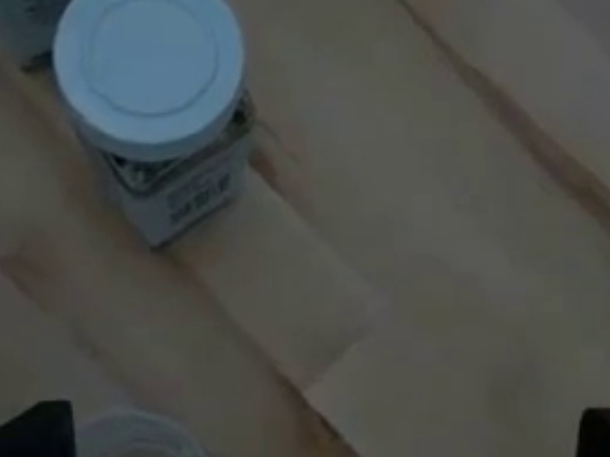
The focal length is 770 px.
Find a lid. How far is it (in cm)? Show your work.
Pixel: (151, 55)
Edge pixels: (55, 64), (242, 64)
Apparent size = 242 − 55 = 187 px
Actual size ≈ 4.4 cm
Distance = focal length × actual size ÷ apparent size = 770 × 4.4 ÷ 187 = 18.1 cm
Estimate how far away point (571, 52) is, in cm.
30.5
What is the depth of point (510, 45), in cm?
30.3
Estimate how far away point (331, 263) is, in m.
0.28
